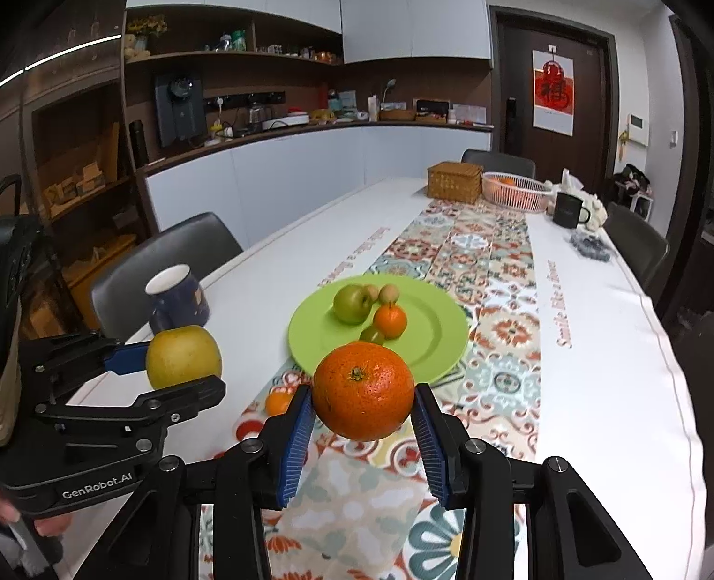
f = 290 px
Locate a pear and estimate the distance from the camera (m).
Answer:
x=182, y=357, 0.131 m
